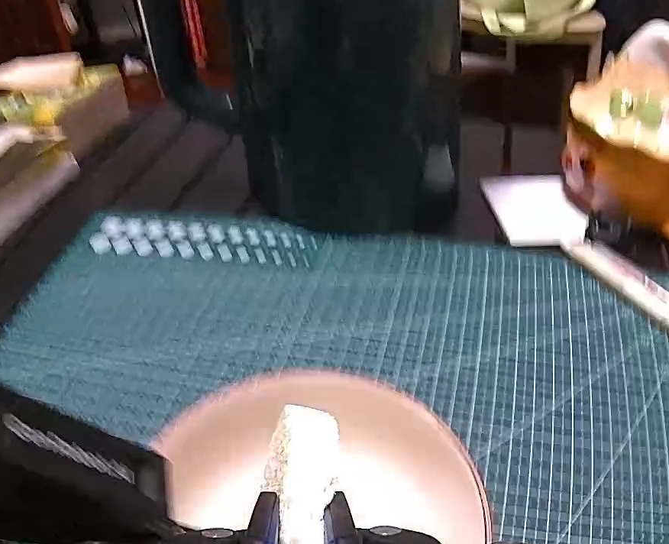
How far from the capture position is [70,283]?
1.155ft

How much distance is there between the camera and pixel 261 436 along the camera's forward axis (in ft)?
0.631

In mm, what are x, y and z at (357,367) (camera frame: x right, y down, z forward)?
(11, 47, 281)

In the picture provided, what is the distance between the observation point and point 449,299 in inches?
12.38

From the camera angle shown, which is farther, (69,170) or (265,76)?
(69,170)

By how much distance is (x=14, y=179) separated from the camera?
1.383 ft

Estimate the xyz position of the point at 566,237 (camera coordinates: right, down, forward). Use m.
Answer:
(0.150, -0.027, 0.349)

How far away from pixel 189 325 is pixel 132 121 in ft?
1.089

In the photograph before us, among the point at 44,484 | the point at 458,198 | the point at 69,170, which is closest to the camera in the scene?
the point at 44,484

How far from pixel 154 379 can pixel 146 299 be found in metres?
0.065

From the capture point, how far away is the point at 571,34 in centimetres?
99.3

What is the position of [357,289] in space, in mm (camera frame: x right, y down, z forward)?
(13, 10, 325)

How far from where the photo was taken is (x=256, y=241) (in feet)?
1.207

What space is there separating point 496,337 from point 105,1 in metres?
2.389

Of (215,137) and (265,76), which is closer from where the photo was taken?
(265,76)

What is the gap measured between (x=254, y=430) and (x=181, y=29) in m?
0.278

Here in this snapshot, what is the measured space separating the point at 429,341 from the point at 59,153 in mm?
371

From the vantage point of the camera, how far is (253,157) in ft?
1.236

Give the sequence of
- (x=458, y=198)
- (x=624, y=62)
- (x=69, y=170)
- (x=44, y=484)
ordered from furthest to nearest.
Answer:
(x=69, y=170) → (x=458, y=198) → (x=624, y=62) → (x=44, y=484)

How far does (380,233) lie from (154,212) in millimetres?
170

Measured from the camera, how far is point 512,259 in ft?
1.107

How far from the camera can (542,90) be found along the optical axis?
3.993ft
